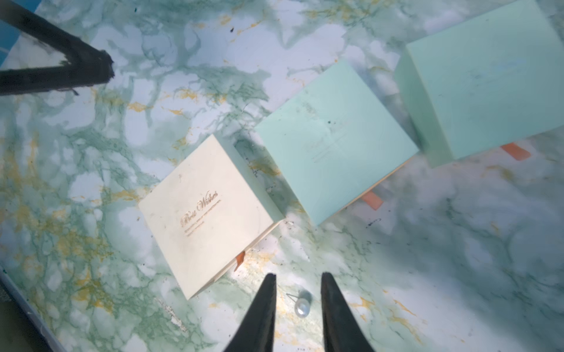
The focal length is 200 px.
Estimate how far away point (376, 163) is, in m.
0.146
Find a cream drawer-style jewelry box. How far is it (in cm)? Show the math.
Location: (210, 211)
Edge pixels: (167, 176), (238, 254)
Apparent size = sqrt((238 - 167)**2 + (254 - 176)**2) = 105 px
Physical size ~ 9.2 cm
Depth = focal length * physical size / apparent size = 200 * 9.2 / 105 = 17.5 cm
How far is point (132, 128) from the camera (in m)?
0.234
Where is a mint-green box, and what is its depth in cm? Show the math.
Location: (480, 75)
Edge pixels: (463, 22), (510, 142)
Apparent size = sqrt((510 - 463)**2 + (142 - 22)**2) = 129 px
Physical size ~ 9.2 cm
Depth = focal length * physical size / apparent size = 200 * 9.2 / 129 = 14.3 cm
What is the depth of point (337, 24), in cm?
20.8
